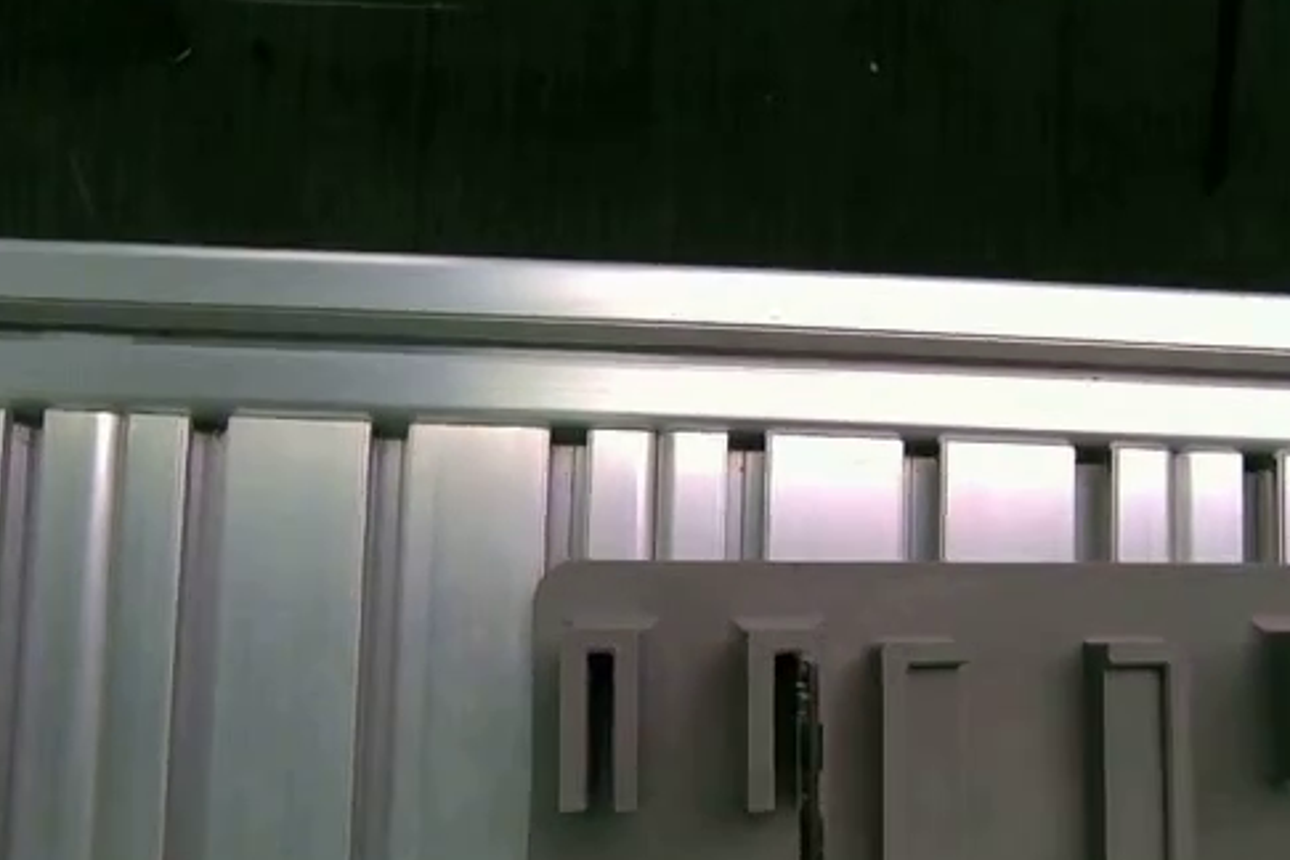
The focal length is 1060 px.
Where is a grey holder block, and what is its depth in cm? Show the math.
Pixel: (1134, 678)
Edge pixels: (1089, 783), (1190, 781)
Apparent span = √((1190 − 1089)² + (783 − 781)²) = 101 px
Physical span ≈ 2.0 cm
Distance from the camera = focal length × physical span / apparent span = 1060 × 2.0 / 101 = 21.0 cm
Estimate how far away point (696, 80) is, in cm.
102.7
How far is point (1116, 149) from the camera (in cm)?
105.3
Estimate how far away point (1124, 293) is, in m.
0.239
